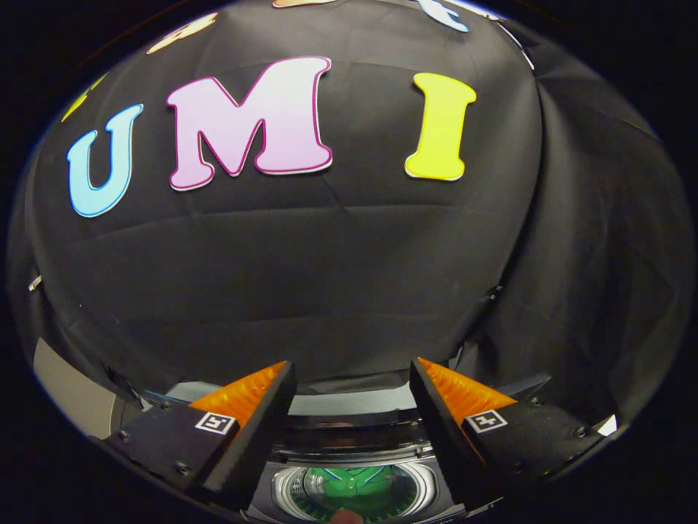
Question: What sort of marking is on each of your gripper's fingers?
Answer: A black and white square tag

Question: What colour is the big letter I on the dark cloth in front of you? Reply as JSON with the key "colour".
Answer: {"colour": "yellow"}

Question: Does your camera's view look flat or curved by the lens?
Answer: Curved, like a fisheye view

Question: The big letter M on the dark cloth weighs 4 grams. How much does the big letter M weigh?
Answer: 4 grams

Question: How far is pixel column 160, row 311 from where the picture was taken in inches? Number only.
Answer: 21.6

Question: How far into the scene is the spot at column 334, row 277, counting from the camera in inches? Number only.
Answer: 23.1

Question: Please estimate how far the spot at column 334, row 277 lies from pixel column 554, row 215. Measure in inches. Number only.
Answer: 25.4

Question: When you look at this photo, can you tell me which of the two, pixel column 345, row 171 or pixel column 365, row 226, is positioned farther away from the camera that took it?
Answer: pixel column 365, row 226

